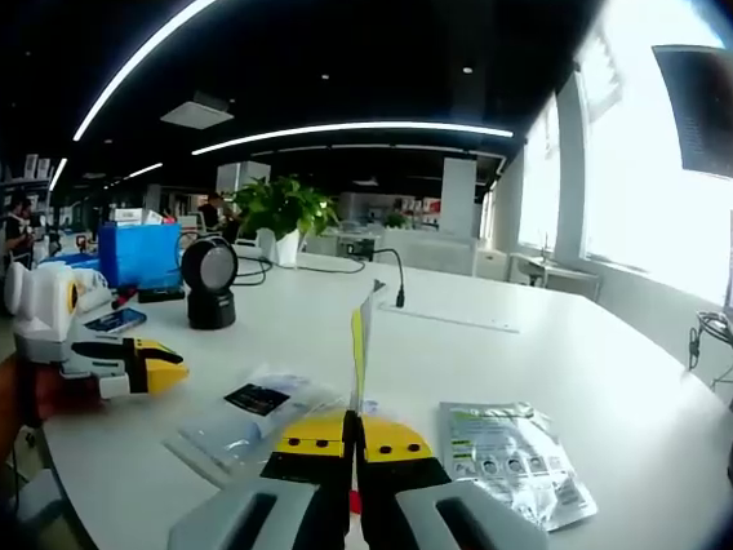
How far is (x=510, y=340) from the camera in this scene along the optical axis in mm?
422

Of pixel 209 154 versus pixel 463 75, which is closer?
pixel 463 75

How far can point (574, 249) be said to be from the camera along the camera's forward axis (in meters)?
1.702

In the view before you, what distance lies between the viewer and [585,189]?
152.3cm

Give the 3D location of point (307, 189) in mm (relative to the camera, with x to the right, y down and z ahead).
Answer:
(-202, -297, 897)

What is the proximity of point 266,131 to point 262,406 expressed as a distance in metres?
4.688

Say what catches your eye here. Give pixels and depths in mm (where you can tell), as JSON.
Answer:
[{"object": "blue box", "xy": [140, 252], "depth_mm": 496}, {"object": "sheet packet", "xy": [359, 340]}, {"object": "plant", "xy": [278, 207], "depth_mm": 841}, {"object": "stand", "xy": [210, 279], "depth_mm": 353}, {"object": "gooseneck cable", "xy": [400, 296]}]

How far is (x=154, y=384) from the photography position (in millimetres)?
176

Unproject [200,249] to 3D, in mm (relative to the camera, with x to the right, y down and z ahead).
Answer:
(-238, -37, 340)

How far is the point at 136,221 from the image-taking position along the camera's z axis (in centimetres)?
46.9

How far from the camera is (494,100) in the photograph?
2.664m

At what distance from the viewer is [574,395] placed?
0.791 ft

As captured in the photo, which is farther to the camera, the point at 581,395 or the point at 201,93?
the point at 201,93

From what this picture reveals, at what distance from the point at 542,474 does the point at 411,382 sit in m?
0.179

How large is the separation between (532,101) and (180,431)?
3.953 meters

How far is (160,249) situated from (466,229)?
5.131 m

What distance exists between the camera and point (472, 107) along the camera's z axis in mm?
2979

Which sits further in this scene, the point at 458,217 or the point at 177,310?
the point at 458,217
